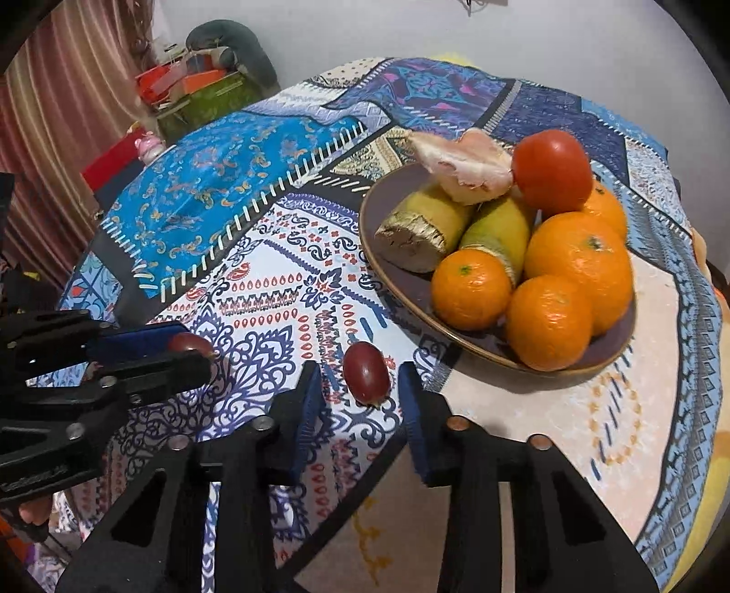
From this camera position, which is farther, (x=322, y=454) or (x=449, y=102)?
(x=449, y=102)

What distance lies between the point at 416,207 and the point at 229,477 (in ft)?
0.404

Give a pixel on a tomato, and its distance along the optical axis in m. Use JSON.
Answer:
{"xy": [551, 169], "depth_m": 0.103}

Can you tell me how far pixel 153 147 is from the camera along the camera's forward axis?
0.581 m

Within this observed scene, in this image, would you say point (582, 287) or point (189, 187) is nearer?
point (582, 287)

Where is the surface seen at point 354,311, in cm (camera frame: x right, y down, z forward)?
(-0.1, 0.5, 14.7)

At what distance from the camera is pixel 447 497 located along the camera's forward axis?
0.092m

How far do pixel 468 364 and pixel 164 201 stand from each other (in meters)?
0.290

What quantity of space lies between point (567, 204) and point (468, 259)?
72mm

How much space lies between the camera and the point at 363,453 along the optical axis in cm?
10.8

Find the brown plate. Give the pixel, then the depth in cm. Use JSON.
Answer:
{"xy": [378, 200], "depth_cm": 16.7}

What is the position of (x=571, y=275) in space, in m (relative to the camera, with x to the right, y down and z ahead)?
(0.092, -0.011, 0.095)

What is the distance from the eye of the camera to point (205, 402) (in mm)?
124

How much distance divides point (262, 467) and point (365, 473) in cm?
5.7

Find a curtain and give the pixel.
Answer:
(54, 127)

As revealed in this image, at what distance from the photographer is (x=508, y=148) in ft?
0.800

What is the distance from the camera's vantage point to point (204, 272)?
0.183 meters

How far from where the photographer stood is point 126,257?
0.697ft

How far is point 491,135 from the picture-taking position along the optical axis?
0.260m

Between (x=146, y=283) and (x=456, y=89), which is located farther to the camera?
(x=456, y=89)

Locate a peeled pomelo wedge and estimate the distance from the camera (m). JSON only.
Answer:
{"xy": [465, 166], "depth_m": 0.109}
